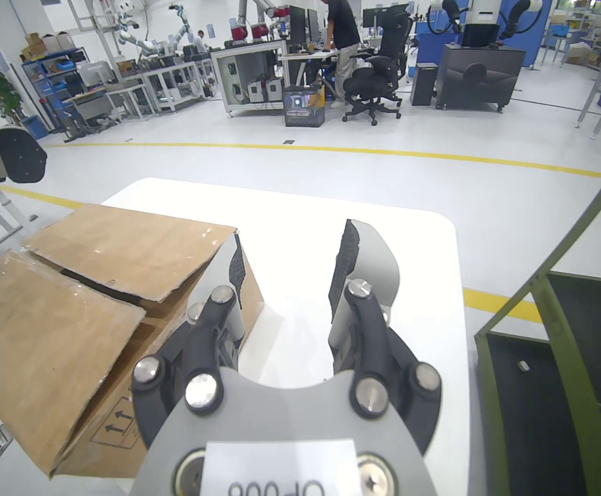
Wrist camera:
Please compute the straight-line distance between the spot at (365, 397) and the spot at (294, 12). Measure in centimeters. No need to be exact.

about 335 centimeters

Would the spot at (284, 100) be farther from the viewpoint than the spot at (365, 397)? (yes/no)

yes

The spot at (468, 250) is how far from the camera (centimeters)? No need to be exact.

about 115 centimeters

dist the spot at (284, 100) to the spot at (304, 143) (centimeters)? No need to be exact.

about 78 centimeters

